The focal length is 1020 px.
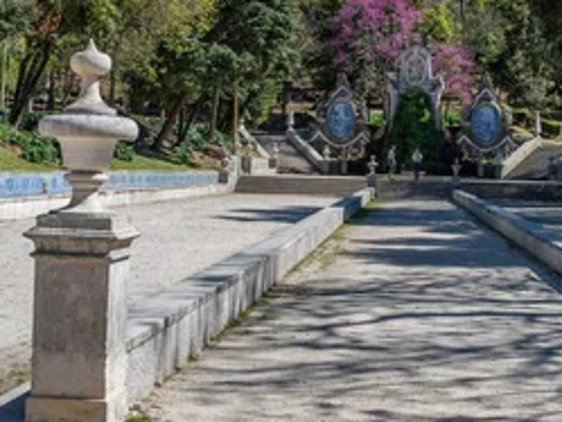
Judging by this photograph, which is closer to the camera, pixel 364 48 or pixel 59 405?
pixel 59 405

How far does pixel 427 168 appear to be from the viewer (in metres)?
52.5

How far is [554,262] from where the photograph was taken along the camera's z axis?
13.4m

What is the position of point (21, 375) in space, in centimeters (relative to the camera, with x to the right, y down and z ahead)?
(-165, 105, 698)

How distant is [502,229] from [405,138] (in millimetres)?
33124

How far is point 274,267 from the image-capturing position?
11.7m

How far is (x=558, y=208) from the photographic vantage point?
105 feet

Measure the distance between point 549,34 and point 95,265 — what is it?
1392 inches

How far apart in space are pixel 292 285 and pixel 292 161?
44.8 m

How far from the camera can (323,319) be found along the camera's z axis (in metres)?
9.61

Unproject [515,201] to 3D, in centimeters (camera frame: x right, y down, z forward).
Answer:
(869, -31, 3735)

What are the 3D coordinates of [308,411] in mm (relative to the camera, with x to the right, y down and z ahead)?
(170, 1179, 6171)

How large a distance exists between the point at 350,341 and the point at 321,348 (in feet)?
1.20

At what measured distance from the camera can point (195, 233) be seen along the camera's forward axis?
1881cm

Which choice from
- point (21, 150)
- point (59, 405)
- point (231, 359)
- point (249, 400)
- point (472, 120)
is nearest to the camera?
point (59, 405)

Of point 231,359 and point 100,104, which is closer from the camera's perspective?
point 100,104

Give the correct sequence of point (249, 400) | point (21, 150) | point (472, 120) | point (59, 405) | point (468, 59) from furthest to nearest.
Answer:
point (468, 59), point (472, 120), point (21, 150), point (249, 400), point (59, 405)

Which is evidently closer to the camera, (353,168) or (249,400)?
(249,400)

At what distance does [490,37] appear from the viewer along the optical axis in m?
66.0

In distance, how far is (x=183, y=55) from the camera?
150 feet

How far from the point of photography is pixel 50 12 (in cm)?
3739

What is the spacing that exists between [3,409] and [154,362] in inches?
43.4

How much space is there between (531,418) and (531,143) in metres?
51.9
